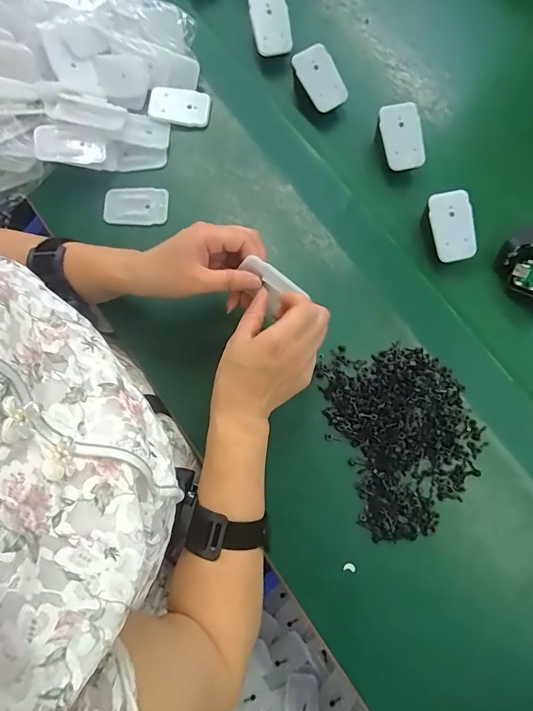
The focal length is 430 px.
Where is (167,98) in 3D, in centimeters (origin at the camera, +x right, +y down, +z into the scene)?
(-11.1, -28.8, 48.0)

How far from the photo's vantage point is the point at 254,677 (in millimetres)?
596

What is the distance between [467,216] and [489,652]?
41.1 centimetres

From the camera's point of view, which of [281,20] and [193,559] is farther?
[281,20]

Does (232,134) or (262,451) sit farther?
(232,134)

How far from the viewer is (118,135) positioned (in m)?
0.467

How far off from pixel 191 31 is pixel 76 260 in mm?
307

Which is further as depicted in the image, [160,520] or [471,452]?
[471,452]

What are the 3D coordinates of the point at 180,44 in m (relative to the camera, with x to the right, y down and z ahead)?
(-0.096, -0.348, 0.480)

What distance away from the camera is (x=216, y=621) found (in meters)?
0.313

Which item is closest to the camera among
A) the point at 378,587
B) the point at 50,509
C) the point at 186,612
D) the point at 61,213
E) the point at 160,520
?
the point at 50,509

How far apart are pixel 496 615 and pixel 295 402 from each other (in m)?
0.264

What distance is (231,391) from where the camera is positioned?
0.347 meters

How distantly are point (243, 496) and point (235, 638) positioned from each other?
0.098 m

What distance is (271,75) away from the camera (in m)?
0.516

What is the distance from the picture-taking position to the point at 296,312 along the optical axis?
34.3 cm

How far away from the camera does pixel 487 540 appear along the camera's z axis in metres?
0.402

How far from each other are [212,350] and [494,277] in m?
0.312

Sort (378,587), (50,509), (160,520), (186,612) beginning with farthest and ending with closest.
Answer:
1. (378,587)
2. (186,612)
3. (160,520)
4. (50,509)

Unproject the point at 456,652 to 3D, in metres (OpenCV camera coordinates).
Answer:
(0.167, 0.261, 0.377)

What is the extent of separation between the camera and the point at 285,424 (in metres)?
0.433

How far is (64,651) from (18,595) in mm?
28

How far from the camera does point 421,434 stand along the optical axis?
0.415m
